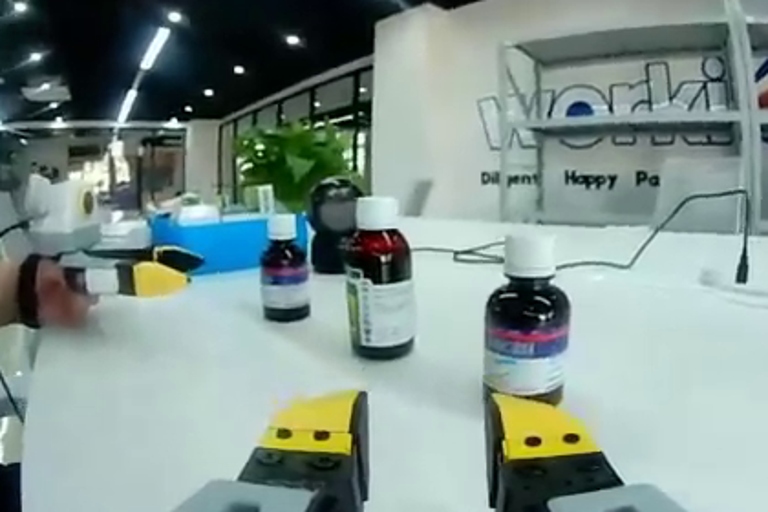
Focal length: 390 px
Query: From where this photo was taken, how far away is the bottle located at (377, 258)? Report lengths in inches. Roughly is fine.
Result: approx. 10 inches
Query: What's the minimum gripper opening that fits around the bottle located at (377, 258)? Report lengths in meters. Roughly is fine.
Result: approx. 0.04 meters
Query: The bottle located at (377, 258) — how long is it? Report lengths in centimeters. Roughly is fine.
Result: approx. 11 centimeters
